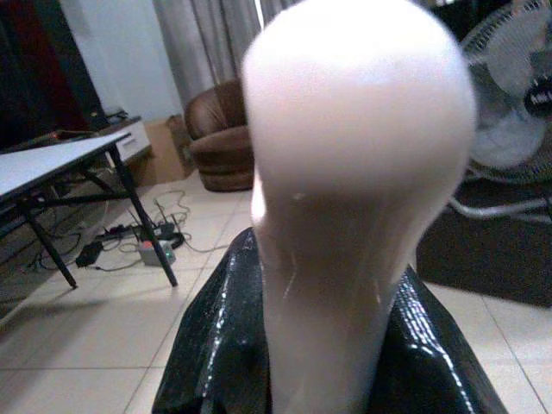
Ranking the point at 492,167 and the point at 189,321 by depth, the farther comes out as the point at 492,167.
How much farther the point at 512,302 is than the point at 322,162 from the camera: 93.3 cm.
Measured from the camera, the farther of the point at 256,316 and the point at 526,36 is the point at 526,36.
